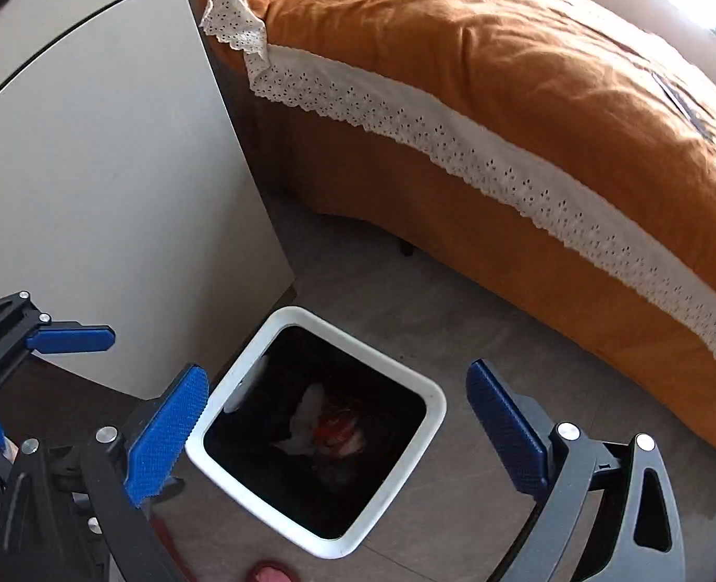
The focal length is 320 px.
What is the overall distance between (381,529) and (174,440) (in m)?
0.55

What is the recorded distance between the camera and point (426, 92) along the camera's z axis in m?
0.29

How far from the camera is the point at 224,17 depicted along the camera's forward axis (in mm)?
279

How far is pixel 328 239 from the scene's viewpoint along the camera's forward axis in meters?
0.74

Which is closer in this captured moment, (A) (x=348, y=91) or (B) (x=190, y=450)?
(B) (x=190, y=450)

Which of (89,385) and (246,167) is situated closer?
(246,167)

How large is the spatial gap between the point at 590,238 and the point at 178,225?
0.46 meters

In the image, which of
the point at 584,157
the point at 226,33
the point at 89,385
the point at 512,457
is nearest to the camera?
the point at 512,457

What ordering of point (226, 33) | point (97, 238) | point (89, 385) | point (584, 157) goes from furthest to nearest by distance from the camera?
1. point (89, 385)
2. point (226, 33)
3. point (584, 157)
4. point (97, 238)

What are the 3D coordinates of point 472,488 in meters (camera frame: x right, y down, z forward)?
(0.215, 0.361, 0.478)

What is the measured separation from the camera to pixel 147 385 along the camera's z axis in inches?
14.36

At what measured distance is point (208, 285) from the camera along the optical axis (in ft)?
1.29

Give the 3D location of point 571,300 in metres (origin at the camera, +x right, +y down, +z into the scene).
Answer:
(0.318, 0.017, 0.398)

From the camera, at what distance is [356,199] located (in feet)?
1.79

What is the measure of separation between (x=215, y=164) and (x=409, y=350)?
473 mm

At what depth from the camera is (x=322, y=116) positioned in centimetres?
38.8

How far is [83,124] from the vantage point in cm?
15.2

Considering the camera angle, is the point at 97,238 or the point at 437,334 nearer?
the point at 97,238

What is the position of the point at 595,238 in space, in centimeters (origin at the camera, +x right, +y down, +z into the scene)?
(27.4, -5.6, 28.9)

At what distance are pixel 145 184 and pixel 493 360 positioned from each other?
2.066 feet

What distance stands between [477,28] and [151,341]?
1.746ft

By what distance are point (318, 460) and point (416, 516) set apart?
217 millimetres

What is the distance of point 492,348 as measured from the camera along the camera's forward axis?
1.964 feet
